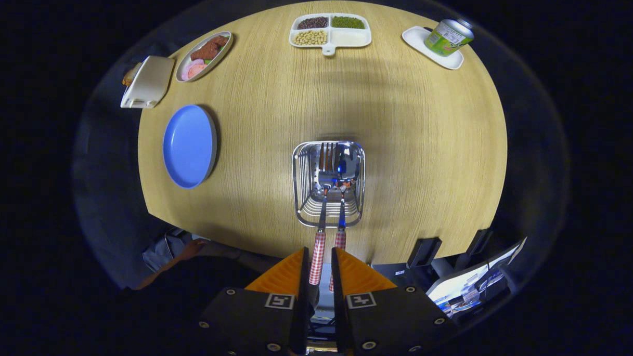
The spot at pixel (180, 189) has a depth from the camera of 36 cm.
The spot at pixel (423, 70) appears at a camera distance of 20 cm.
Between the round wooden table at (409, 143) and the blue plate at (189, 146), the lens is nearest to the round wooden table.
By my estimate, the spot at pixel (352, 170) is 24 cm from the camera.
From the lens, the spot at pixel (243, 291) is about 6 cm away.
